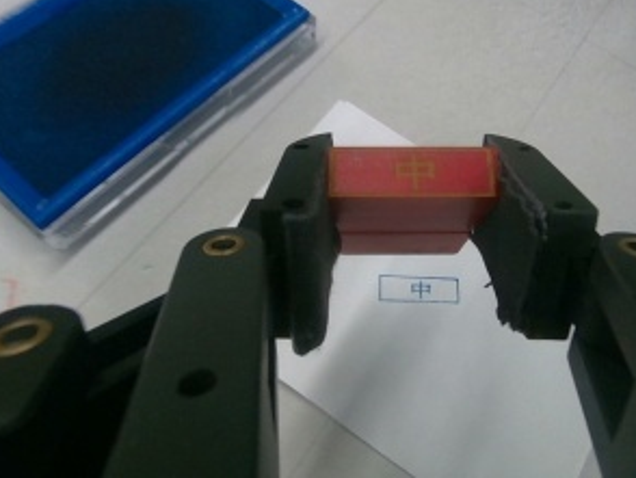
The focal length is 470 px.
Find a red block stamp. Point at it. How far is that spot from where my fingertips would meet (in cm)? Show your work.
Where the fingertips would meet: pixel (395, 198), depth ≈ 10.8 cm
Red block stamp: pixel (412, 191), depth ≈ 8.1 cm
Ahead = object depth − fingertip depth = 8.1 − 10.8 = -2.7 cm
Right of the fingertips ≈ 0.2 cm
Down from the fingertips ≈ 0.0 cm
Total distance = √(ahead² + right² + down²) = √((-2.7)² + 0.2² + 0.0²) = 2.7 cm
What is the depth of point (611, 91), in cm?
22.1
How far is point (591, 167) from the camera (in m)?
0.20
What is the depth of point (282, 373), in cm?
15.7
